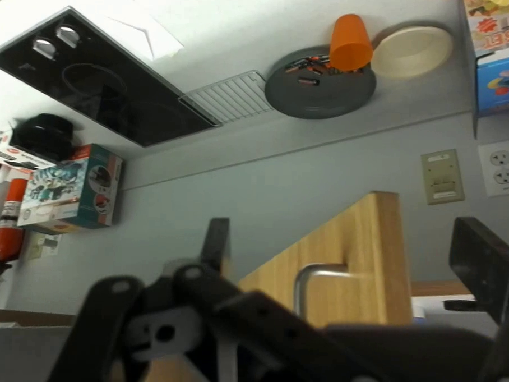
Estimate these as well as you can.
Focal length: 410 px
What is the Euclidean distance between the cooktop at (102, 84) and the orange cup at (351, 42)?
Answer:
about 604mm
Tell me how far into the scene the cooktop sits, measured from the camera.
Answer:
about 997mm
Before the grasp: does the orange cup fit within a 50mm grip aperture? Answer yes or no.
Answer:
no
Please tell me the depth of the orange cup as seen from the camera.
Answer:
about 733mm
